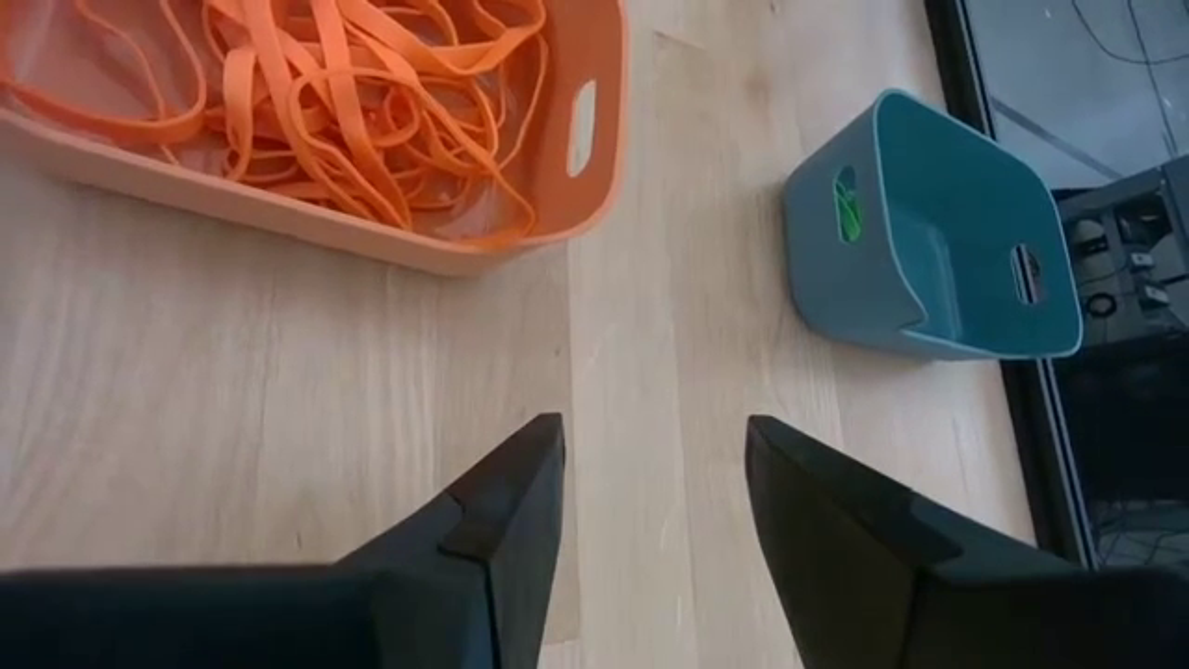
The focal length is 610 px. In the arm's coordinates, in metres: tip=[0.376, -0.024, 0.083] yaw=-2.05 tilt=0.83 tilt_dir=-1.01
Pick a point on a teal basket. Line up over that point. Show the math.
Teal basket: pixel (931, 277)
Spot straight below the gripper: (486, 483)
Error right in the image ≈ 0.252 m
Error up in the image ≈ 0.126 m
Image right, in the arm's axes = (cos(yaw), sin(yaw)) = (cos(-2.05), sin(-2.05)) = (-0.461, -0.887)
Image up, in the arm's axes = (-sin(yaw), cos(yaw)) = (0.887, -0.461)
Move = error right × image right + error up × image up = 0.252 × (-0.461, -0.887) + 0.126 × (0.887, -0.461) = (-0.004, -0.282) m
Goal = tip + move = (0.376, -0.024) + (-0.004, -0.282) = (0.372, -0.306) m
Length of the move = √((-0.004)² + (-0.282)²) = 0.282 m
Already lined up (within 0.02 m)? 0.282 ≥ 0.02, so no
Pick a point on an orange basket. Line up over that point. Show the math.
Orange basket: pixel (563, 170)
Spot straight below the gripper: (486, 483)
Error right in the image ≈ 0.004 m
Error up in the image ≈ 0.090 m
Image right, in the arm's axes = (cos(yaw), sin(yaw)) = (cos(-2.05), sin(-2.05)) = (-0.461, -0.887)
Image up, in the arm's axes = (-sin(yaw), cos(yaw)) = (0.887, -0.461)
Move = error right × image right + error up × image up = 0.004 × (-0.461, -0.887) + 0.090 × (0.887, -0.461) = (0.078, -0.045) m
Goal = tip + move = (0.376, -0.024) + (0.078, -0.045) = (0.454, -0.069) m
Length of the move = √(0.078² + (-0.045)²) = 0.090 m
Already lined up (within 0.02 m)? 0.090 ≥ 0.02, so no
